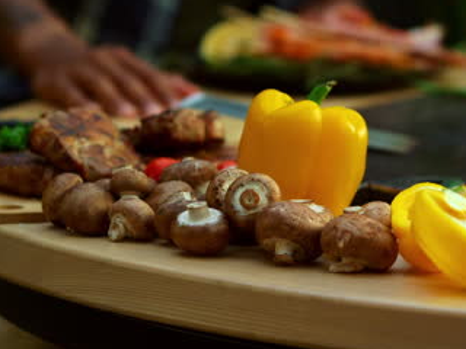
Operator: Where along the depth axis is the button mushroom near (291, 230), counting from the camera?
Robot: 30.0 inches.
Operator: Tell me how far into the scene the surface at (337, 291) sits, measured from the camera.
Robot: 29.1 inches.
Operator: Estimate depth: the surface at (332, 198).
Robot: 33.2 inches.
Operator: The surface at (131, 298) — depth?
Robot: 30.4 inches.
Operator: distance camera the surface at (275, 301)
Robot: 29.2 inches.
